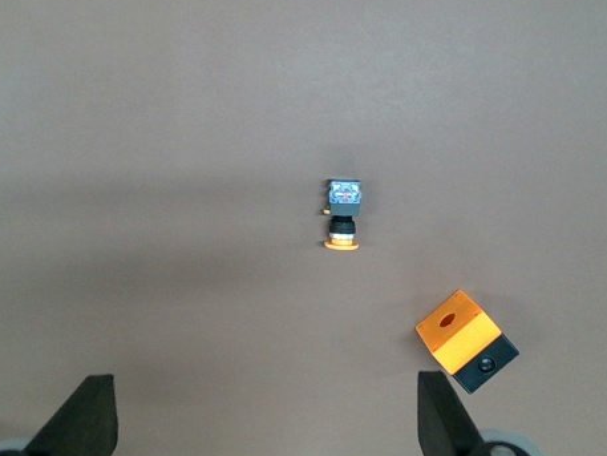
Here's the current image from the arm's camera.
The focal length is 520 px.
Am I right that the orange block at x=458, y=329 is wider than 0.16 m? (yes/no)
no
